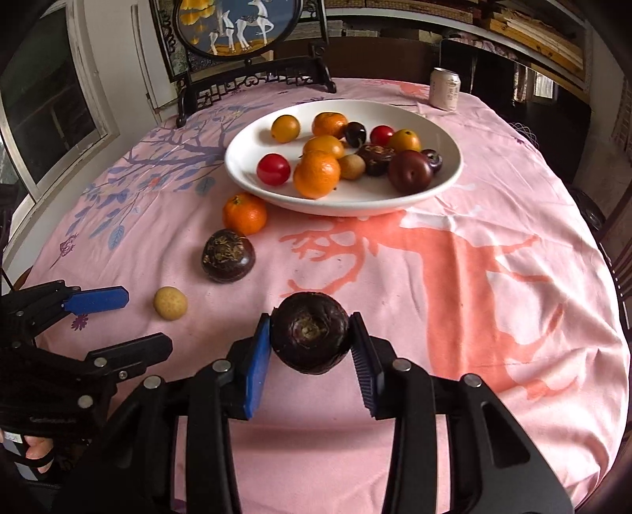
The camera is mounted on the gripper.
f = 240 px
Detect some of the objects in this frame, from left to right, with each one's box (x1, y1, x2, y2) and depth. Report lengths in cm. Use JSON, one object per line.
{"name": "white oval plate", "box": [225, 99, 463, 217], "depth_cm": 20.7}
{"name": "red cherry tomato", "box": [257, 153, 291, 186], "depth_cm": 20.8}
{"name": "red cherry tomato", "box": [370, 125, 394, 146], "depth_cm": 24.1}
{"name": "beverage can", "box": [429, 68, 461, 111], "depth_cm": 33.8}

